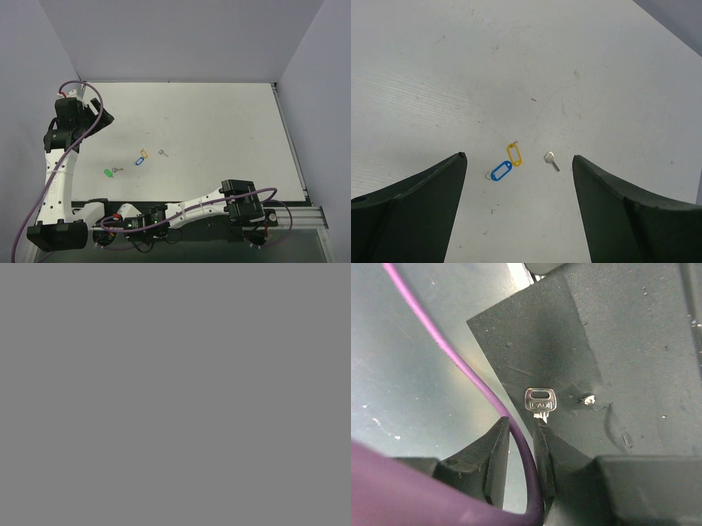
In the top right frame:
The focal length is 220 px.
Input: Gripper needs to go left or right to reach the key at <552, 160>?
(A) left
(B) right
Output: B
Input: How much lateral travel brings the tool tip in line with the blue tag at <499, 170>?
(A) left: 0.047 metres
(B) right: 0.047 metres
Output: A
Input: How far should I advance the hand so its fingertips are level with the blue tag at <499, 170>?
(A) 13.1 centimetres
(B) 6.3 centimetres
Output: A
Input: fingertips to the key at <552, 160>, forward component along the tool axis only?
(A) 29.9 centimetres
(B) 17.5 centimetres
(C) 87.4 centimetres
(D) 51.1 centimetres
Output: B
